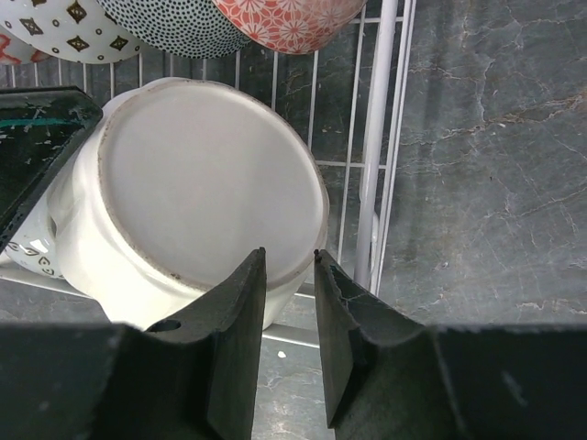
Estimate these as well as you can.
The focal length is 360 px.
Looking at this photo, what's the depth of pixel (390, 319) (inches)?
3.1 in
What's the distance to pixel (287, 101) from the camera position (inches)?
10.8 in
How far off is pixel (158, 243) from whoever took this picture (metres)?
0.146 m
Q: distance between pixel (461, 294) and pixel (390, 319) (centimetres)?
21.0 cm
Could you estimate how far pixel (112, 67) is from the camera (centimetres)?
31.5 cm
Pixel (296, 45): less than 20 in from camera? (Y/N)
Y
